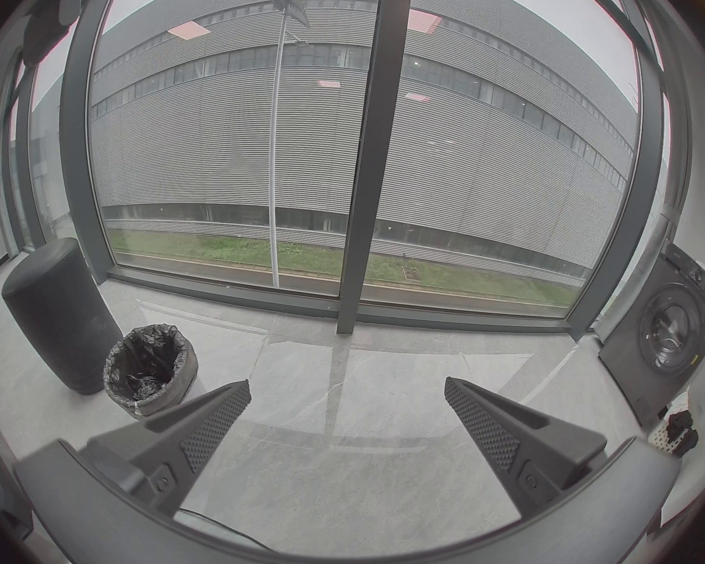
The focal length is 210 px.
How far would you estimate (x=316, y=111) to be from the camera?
1.715 ft

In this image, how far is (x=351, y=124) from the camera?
547 millimetres

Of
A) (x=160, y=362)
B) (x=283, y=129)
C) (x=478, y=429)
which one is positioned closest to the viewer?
(x=478, y=429)

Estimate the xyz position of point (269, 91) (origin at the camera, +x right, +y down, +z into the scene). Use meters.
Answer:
(-0.254, -0.598, 0.475)

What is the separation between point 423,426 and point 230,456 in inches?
21.48

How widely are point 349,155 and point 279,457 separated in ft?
2.92

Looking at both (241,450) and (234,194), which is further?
(234,194)

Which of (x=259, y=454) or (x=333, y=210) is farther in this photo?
(x=333, y=210)

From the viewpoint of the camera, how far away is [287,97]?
491 millimetres

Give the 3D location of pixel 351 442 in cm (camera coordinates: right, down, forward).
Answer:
(0.2, 43.6, 48.4)

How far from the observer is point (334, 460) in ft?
1.44

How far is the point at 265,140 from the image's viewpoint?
1.846 feet

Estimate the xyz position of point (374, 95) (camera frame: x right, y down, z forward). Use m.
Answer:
(0.056, -0.436, 0.383)

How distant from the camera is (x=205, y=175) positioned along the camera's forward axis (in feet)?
2.01

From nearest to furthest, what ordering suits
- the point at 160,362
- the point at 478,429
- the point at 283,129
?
the point at 478,429 → the point at 160,362 → the point at 283,129

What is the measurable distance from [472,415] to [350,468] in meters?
0.55

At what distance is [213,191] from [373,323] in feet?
2.73

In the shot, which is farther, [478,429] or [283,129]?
[283,129]

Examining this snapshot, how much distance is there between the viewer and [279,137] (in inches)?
22.06

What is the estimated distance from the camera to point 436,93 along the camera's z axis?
474 millimetres

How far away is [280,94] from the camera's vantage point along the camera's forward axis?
0.48m

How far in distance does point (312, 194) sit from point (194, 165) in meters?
0.48

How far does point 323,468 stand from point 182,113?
1.21 m
